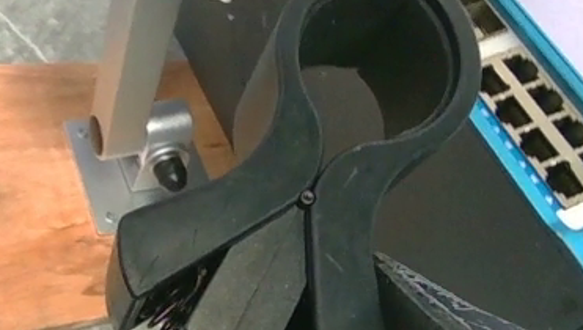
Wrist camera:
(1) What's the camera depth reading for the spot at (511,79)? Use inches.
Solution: 9.7 in
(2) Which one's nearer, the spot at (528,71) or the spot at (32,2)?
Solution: The spot at (528,71)
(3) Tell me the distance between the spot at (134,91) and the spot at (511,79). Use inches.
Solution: 8.9 in
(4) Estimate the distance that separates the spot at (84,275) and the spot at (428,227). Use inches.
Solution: 9.6 in
